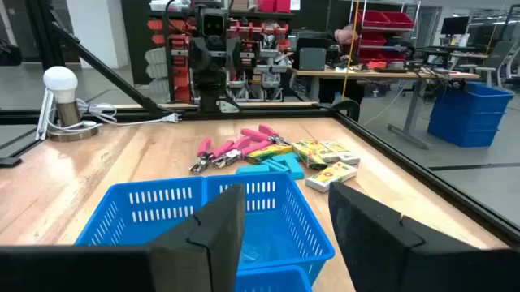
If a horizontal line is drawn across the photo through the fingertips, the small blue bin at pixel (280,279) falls below it.
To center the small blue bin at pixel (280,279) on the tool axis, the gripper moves 0.6cm right and 11.9cm down.
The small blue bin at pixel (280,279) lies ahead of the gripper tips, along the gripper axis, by 6.5cm.
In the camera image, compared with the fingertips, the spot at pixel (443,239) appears lower.
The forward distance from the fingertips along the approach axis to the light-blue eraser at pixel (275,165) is 34.3cm.
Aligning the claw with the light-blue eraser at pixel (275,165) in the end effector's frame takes 1.5cm right and 14.5cm down.
